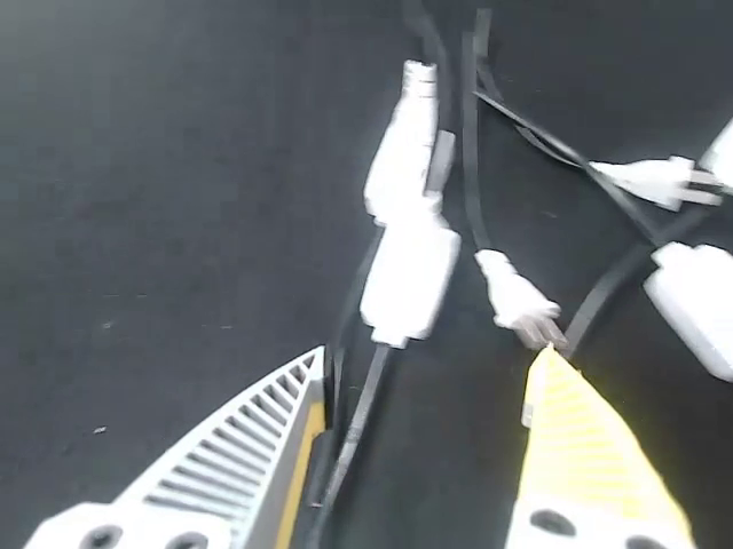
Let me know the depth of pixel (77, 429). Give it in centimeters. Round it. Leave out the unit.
23
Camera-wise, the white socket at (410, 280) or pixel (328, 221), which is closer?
white socket at (410, 280)
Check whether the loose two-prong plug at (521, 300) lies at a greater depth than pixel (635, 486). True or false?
true
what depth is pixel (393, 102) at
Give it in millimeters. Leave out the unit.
270
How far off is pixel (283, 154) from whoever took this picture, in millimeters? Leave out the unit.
265
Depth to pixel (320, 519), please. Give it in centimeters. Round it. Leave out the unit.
20
